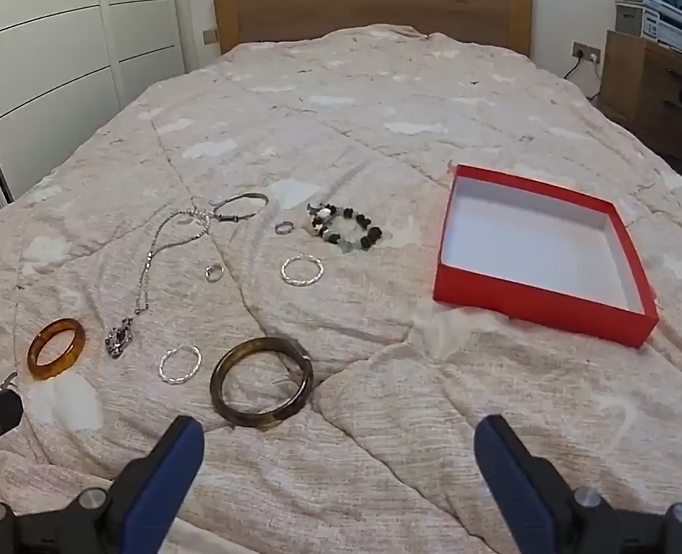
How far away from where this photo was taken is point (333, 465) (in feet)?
0.687

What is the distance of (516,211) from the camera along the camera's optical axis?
1.387ft

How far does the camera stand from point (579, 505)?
0.194 ft

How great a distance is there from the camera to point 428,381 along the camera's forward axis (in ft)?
0.808

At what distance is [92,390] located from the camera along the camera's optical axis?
260 millimetres

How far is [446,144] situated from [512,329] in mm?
421

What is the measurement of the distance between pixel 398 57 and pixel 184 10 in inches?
52.49

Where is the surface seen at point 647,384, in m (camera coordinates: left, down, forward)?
(-0.243, 0.078, 0.223)

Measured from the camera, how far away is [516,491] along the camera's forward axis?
0.239 feet

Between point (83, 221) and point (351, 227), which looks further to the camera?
point (83, 221)

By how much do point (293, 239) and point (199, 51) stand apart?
6.635 ft

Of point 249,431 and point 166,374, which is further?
point 166,374

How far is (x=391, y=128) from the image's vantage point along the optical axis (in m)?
0.657

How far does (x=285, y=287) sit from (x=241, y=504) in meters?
0.188

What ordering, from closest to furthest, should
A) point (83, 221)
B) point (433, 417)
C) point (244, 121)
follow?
point (433, 417) → point (83, 221) → point (244, 121)

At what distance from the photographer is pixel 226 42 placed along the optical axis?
1.689 m

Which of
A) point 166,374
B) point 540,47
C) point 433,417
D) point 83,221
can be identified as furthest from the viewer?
point 540,47

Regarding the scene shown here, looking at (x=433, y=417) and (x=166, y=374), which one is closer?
(x=433, y=417)

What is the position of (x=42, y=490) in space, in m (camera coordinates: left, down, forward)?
(0.224, 0.151, 0.187)

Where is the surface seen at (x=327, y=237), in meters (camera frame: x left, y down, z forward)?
(0.013, -0.039, 0.384)

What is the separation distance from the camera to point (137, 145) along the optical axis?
0.723 metres

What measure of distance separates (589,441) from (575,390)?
4.0 cm

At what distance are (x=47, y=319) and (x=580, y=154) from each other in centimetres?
84.7
